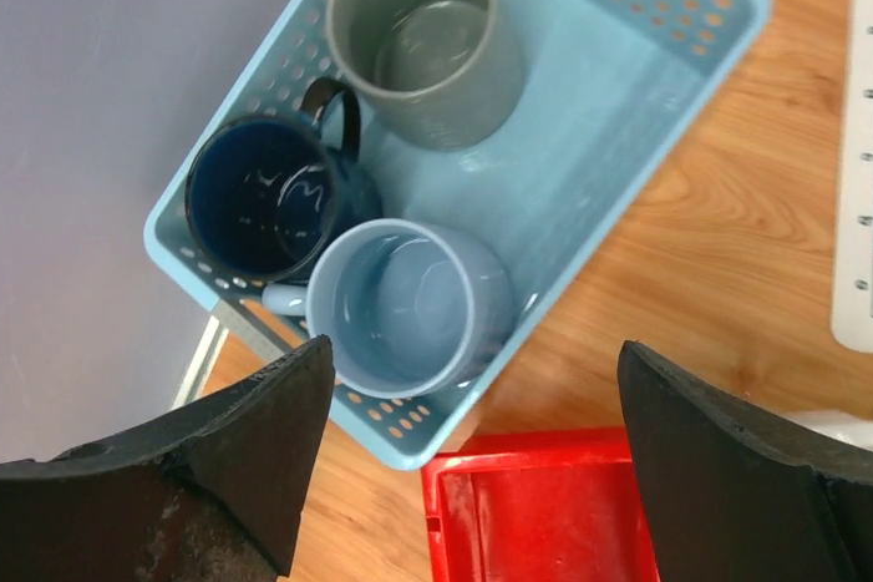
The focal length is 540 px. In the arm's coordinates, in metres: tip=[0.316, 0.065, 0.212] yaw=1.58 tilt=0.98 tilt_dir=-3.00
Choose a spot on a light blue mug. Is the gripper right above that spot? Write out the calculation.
Light blue mug: pixel (406, 297)
Where the gripper would land: (519, 343)
Offset right in the image ≈ -0.078 m
Offset up in the image ≈ 0.026 m
Image right, in the arm's axes = (cos(yaw), sin(yaw)) = (cos(1.58), sin(1.58)) = (-0.009, 1.000)
Image up, in the arm's axes = (-sin(yaw), cos(yaw)) = (-1.000, -0.009)
Move = offset right · image right + offset up · image up = -0.078 · (-0.009, 1.000) + 0.026 · (-1.000, -0.009) = (-0.025, -0.078) m
New position = tip + move = (0.316, 0.065) + (-0.025, -0.078) = (0.291, -0.013) m
Distance to move = √((-0.025)² + (-0.078)²) = 0.082 m
Lined up (within 0.02 m)? 0.082 ≥ 0.02, so no
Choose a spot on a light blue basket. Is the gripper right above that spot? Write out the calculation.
Light blue basket: pixel (634, 47)
Where the gripper would land: (519, 343)
Offset right in the image ≈ 0.063 m
Offset up in the image ≈ 0.180 m
Image right, in the arm's axes = (cos(yaw), sin(yaw)) = (cos(1.58), sin(1.58)) = (-0.009, 1.000)
Image up, in the arm's axes = (-sin(yaw), cos(yaw)) = (-1.000, -0.009)
Move = offset right · image right + offset up · image up = 0.063 · (-0.009, 1.000) + 0.180 · (-1.000, -0.009) = (-0.181, 0.061) m
New position = tip + move = (0.316, 0.065) + (-0.181, 0.061) = (0.135, 0.126) m
Distance to move = √((-0.181)² + 0.061²) = 0.191 m
Lined up (within 0.02 m)? 0.191 ≥ 0.02, so no
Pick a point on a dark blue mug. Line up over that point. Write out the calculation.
Dark blue mug: pixel (282, 191)
Where the gripper would land: (519, 343)
Offset right in the image ≈ -0.154 m
Offset up in the image ≈ 0.091 m
Image right, in the arm's axes = (cos(yaw), sin(yaw)) = (cos(1.58), sin(1.58)) = (-0.009, 1.000)
Image up, in the arm's axes = (-sin(yaw), cos(yaw)) = (-1.000, -0.009)
Move = offset right · image right + offset up · image up = -0.154 · (-0.009, 1.000) + 0.091 · (-1.000, -0.009) = (-0.090, -0.155) m
New position = tip + move = (0.316, 0.065) + (-0.090, -0.155) = (0.226, -0.090) m
Distance to move = √((-0.090)² + (-0.155)²) = 0.179 m
Lined up to begin with (within 0.02 m)? 0.179 ≥ 0.02, so no
